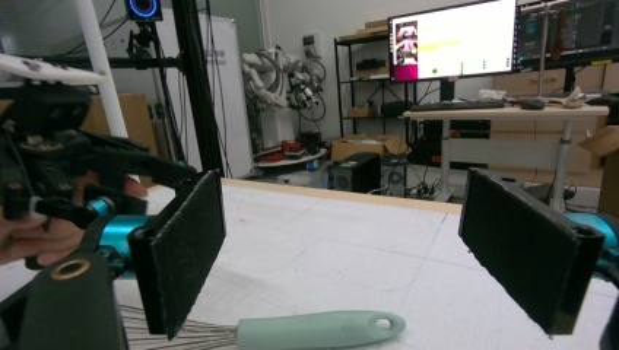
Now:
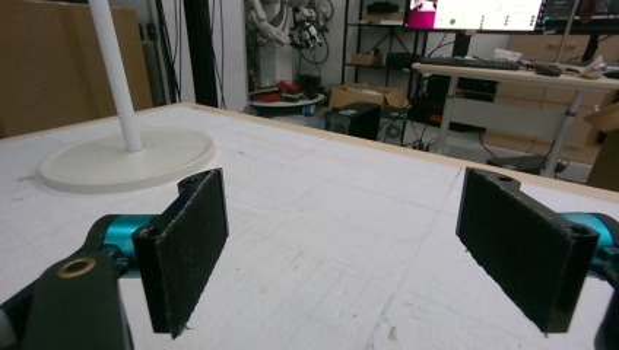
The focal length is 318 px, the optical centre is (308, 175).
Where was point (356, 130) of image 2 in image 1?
[359, 180]
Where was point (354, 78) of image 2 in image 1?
[352, 129]
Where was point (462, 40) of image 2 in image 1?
[446, 85]
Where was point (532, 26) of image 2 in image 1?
[509, 67]
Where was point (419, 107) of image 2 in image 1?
[420, 150]
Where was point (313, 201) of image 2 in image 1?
[307, 261]
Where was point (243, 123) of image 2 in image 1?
[243, 190]
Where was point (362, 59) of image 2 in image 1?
[358, 111]
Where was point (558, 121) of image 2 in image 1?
[555, 150]
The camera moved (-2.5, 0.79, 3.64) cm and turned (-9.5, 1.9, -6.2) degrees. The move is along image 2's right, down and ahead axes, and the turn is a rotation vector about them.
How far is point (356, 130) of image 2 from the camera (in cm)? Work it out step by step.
In image 1: (359, 180)
Lens distortion: small
Without the rotation = (359, 180) rotated by (9.5, -1.9, 6.2) degrees = (351, 132)
Parallax in x = 351 - 356 = -5 px, too small to triangulate
Depth by eye: about 179.5 cm
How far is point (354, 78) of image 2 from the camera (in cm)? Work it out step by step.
In image 1: (352, 129)
Lens distortion: small
Without the rotation = (352, 129) rotated by (9.5, -1.9, 6.2) degrees = (351, 78)
Parallax in x = 351 - 354 = -3 px, too small to triangulate
Depth by eye: about 345.2 cm
